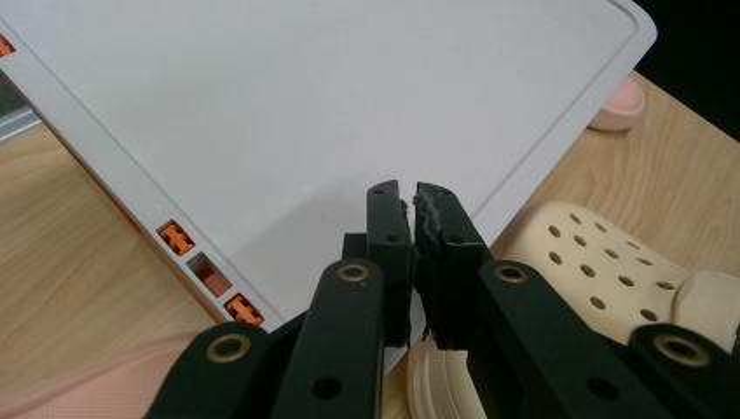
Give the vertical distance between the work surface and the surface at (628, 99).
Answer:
0.029 m.
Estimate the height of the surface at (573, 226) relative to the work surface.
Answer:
0.053 m.
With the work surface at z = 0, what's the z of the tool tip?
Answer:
0.172 m.
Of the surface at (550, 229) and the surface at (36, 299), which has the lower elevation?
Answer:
The surface at (36, 299).
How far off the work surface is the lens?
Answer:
0.268 m.
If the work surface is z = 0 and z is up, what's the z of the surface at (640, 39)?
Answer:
0.171 m.
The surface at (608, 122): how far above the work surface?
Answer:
0.016 m.
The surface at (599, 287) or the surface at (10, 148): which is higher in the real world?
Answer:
The surface at (599, 287).
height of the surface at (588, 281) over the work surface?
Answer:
0.057 m.
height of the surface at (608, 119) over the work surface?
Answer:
0.018 m.
